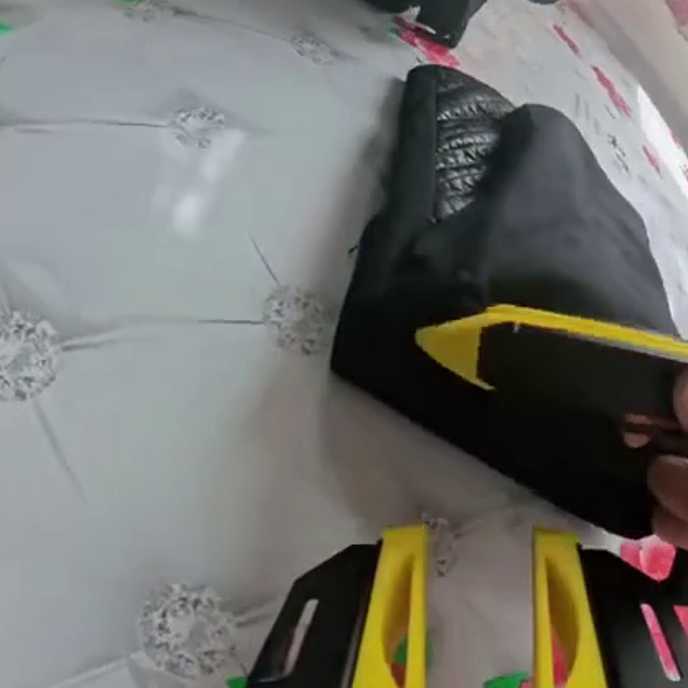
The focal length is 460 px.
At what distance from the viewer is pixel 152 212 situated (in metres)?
0.213

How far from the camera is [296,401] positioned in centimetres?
20.7

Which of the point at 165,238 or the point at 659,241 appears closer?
the point at 165,238

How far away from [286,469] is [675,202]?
1.073m

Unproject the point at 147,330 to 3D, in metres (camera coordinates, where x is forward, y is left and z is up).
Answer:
(0.189, 0.078, 0.010)

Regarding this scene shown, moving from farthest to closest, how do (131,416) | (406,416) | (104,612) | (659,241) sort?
(659,241)
(406,416)
(131,416)
(104,612)

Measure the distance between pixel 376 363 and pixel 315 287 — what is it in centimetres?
5.2

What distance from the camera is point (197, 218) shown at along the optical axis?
0.733ft

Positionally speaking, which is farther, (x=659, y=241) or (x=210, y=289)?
(x=659, y=241)

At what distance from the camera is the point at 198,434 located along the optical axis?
180mm

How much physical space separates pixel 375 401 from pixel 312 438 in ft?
0.132

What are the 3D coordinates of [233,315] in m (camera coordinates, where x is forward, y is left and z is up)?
(0.211, 0.048, 0.014)

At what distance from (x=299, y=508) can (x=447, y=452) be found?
0.090m

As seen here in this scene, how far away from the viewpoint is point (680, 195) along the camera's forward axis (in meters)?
0.960

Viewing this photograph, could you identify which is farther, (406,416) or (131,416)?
(406,416)

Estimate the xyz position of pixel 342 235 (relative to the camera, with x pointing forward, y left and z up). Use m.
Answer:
(0.265, 0.003, 0.059)

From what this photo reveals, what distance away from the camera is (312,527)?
0.183 meters

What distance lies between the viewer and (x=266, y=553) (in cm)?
16.9

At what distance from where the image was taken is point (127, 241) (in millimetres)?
201

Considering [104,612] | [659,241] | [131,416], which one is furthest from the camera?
[659,241]

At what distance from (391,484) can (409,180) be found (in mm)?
172

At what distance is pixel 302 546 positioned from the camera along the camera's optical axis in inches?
6.97

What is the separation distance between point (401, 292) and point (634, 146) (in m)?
0.881
